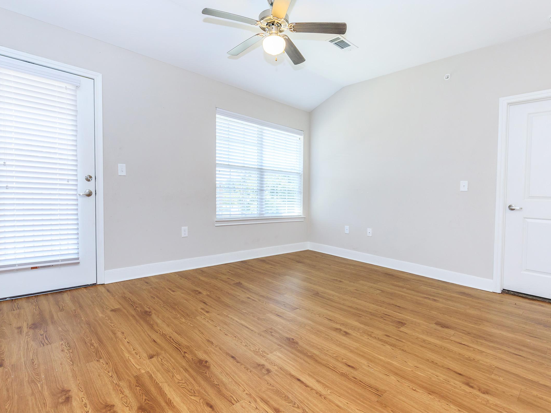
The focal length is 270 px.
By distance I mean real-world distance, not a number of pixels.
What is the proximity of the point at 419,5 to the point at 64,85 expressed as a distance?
3.36 metres

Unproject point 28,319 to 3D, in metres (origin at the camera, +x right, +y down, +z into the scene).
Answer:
(-1.84, 0.85, 2.09)

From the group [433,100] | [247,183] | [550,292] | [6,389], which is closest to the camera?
[6,389]

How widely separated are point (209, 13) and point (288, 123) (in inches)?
100

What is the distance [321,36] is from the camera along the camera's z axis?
2893 mm

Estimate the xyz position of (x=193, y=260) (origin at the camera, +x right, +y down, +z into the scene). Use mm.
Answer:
(-1046, 694, 3515)

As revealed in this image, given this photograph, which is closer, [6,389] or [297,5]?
[6,389]

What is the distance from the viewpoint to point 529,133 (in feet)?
8.31

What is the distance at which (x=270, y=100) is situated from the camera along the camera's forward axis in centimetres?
423

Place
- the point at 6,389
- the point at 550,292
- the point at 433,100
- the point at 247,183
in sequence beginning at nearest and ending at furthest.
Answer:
the point at 6,389 → the point at 550,292 → the point at 433,100 → the point at 247,183

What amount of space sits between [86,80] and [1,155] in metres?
1.01

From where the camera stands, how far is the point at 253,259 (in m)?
4.06

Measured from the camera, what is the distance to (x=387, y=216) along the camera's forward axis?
3626mm

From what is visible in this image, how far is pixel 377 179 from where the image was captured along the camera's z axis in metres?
3.74

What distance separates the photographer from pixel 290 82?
12.5 feet

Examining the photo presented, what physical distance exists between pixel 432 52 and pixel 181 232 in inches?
142

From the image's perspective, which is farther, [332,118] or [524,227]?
[332,118]

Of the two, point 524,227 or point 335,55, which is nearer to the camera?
point 524,227

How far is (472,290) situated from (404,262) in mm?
794

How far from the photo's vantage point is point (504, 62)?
2625mm

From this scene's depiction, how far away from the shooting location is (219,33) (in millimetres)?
2853

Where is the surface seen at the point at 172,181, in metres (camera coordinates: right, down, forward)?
(-1.24, -0.30, 3.32)

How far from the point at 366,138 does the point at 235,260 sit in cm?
257
